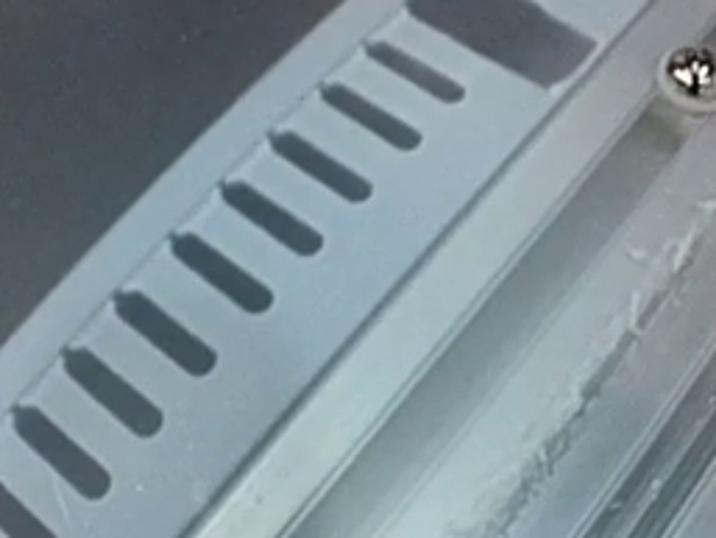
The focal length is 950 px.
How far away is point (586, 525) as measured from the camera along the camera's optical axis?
116 mm

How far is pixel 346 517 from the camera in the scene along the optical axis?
4.65 inches

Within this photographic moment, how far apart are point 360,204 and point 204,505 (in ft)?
0.158

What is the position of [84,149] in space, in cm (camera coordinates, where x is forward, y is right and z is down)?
(14.5, -4.3, -1.9)

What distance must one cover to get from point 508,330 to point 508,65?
4.5 centimetres

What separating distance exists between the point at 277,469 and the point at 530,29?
0.082 metres

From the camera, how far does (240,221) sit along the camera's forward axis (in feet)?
0.453

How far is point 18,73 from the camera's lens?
0.153 meters

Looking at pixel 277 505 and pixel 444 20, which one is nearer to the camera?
pixel 277 505

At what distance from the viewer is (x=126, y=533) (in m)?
0.118

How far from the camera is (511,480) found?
119mm

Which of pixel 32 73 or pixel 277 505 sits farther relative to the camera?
pixel 32 73

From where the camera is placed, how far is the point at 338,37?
152 mm

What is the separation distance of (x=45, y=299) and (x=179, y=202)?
0.080ft

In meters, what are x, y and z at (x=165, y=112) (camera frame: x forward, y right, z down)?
(0.147, -0.030, -0.025)

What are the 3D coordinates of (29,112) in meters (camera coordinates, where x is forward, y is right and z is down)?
(0.149, -0.054, -0.026)

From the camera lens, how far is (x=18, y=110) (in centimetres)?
14.9

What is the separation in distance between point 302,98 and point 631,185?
52 millimetres

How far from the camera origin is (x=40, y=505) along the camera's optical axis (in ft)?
0.396

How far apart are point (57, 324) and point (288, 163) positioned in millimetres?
41

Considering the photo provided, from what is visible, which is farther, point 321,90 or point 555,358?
point 321,90
